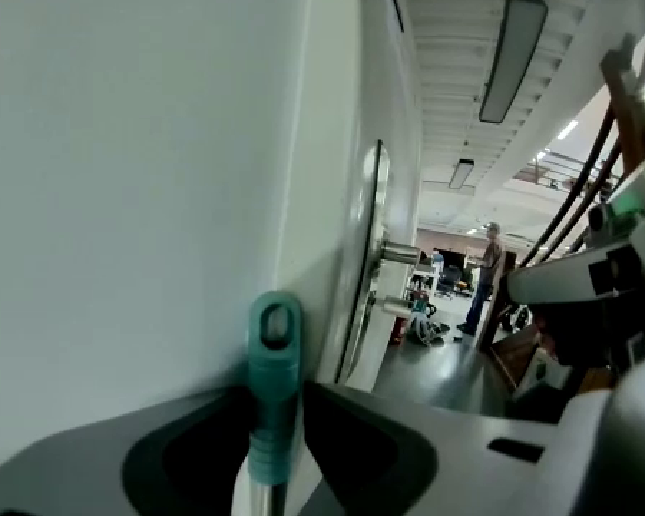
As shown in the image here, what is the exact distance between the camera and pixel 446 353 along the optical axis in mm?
2382

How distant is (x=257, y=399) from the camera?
0.276ft

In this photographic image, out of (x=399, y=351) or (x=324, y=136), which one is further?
(x=399, y=351)

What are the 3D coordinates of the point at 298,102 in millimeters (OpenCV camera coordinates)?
(-9, -83, 103)

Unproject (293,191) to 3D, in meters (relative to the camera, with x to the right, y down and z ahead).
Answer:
(-0.014, -0.033, 0.103)

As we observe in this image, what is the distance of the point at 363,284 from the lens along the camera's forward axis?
0.865 ft

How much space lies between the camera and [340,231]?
10.6cm

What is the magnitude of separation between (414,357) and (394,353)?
0.24m

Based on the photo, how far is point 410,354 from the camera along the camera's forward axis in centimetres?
221.0

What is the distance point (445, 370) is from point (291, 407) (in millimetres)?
2541

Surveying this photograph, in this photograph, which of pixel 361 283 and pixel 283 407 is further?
pixel 361 283

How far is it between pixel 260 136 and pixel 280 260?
59mm

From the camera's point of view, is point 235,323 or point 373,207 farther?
point 373,207

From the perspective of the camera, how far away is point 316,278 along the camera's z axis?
10.4cm

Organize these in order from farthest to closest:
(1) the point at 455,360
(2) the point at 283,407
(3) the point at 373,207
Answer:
(1) the point at 455,360
(3) the point at 373,207
(2) the point at 283,407

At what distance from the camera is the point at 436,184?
4.31m

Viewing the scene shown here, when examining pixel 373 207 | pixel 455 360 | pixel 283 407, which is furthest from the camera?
pixel 455 360

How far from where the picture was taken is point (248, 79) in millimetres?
80

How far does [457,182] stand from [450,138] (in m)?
0.85

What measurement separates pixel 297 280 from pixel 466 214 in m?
7.07

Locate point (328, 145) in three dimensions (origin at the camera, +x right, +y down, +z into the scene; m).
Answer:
(0.005, -0.056, 0.104)

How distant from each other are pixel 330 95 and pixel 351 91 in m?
0.01

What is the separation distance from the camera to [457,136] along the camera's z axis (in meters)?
2.55
